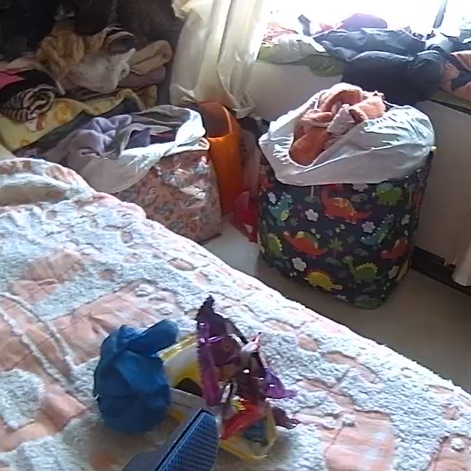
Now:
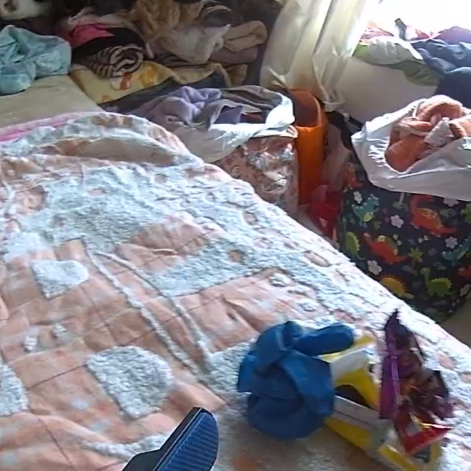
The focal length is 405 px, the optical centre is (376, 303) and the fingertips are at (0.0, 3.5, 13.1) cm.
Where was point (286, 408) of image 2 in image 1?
[123, 405]
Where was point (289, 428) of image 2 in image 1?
[130, 423]
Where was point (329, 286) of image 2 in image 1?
[189, 288]
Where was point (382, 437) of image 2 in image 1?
[216, 424]
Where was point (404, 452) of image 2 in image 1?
[225, 437]
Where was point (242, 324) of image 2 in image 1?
[103, 336]
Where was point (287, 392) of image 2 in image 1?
[121, 390]
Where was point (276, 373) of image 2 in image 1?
[112, 373]
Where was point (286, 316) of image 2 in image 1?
[142, 322]
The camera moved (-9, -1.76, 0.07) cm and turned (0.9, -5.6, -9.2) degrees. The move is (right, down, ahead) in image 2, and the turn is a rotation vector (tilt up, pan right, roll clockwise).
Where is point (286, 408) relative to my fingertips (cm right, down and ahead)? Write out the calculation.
Match in image 1: (123, 405)
Lens distortion: too large to triangulate
Estimated depth ≈ 21.6 cm
Right of the camera ≈ -5.0 cm
Down from the camera ≈ 5.8 cm
Offset = (right, down, depth) - fingertips = (-5.0, 5.8, 21.6) - (0.0, 3.5, 13.1) = (-5.0, 2.3, 8.5) cm
Between the fingers? no
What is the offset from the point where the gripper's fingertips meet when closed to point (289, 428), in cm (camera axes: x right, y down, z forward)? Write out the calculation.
Match in image 1: (130, 423)
Lens distortion: too large to triangulate
Estimated depth ≈ 21.7 cm
Right of the camera ≈ -4.9 cm
Down from the camera ≈ 7.1 cm
Offset = (right, down, depth) - fingertips = (-4.9, 7.1, 21.7) - (0.0, 3.5, 13.1) = (-4.9, 3.6, 8.6) cm
Between the fingers? no
